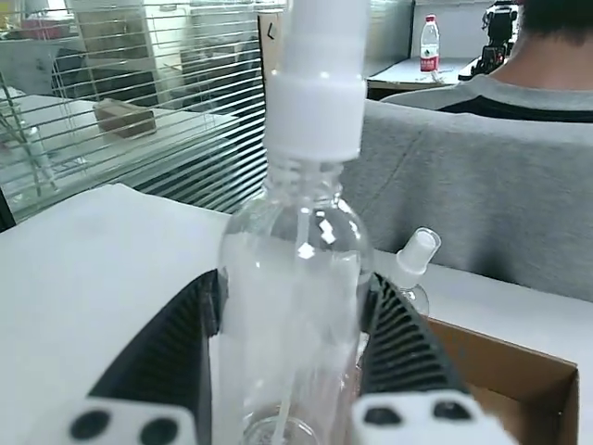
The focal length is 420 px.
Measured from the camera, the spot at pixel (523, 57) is 0.469 meters away.
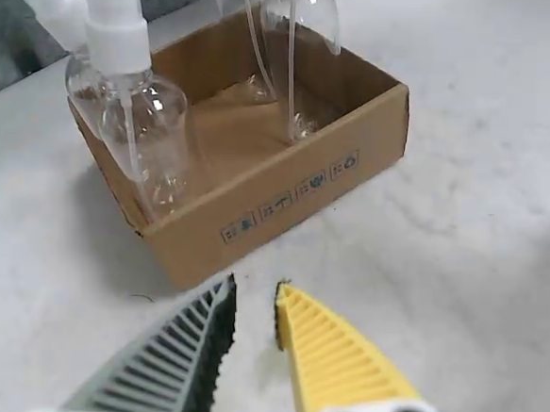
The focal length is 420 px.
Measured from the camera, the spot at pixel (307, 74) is 0.297 meters away.
